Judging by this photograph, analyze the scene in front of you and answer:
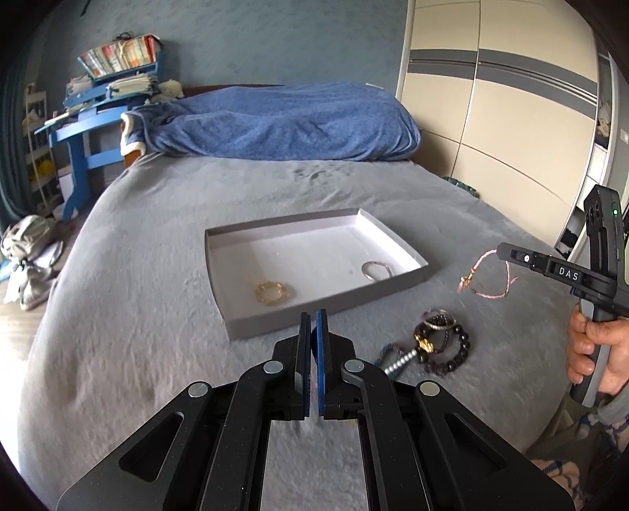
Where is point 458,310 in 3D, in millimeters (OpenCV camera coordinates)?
(214, 75, 310)

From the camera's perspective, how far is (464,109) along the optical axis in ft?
3.851

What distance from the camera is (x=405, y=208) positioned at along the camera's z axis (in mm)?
607

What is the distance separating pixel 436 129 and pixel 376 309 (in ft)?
5.810

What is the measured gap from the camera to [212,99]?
96.0 centimetres

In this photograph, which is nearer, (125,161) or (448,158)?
(125,161)

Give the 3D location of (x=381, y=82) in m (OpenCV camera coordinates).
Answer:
(0.569, -1.514, 1.608)

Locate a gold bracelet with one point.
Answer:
(271, 291)

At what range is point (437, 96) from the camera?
1.349 metres

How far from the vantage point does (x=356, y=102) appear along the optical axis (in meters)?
1.002

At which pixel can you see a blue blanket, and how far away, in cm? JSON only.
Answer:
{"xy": [283, 122], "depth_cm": 91.0}

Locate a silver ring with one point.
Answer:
(376, 269)

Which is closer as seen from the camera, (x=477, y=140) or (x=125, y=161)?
(x=125, y=161)

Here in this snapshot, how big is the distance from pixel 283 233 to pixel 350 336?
0.721 ft

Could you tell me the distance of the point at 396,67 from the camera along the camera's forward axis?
1536mm

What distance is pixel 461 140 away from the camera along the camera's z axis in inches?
50.55

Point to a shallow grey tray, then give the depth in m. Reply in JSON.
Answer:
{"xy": [333, 307], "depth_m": 0.277}

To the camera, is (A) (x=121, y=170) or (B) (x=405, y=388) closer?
(B) (x=405, y=388)

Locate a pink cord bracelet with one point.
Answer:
(487,275)

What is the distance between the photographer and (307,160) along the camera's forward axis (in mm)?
934

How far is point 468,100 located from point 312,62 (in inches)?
45.13

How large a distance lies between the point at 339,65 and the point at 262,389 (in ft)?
6.799
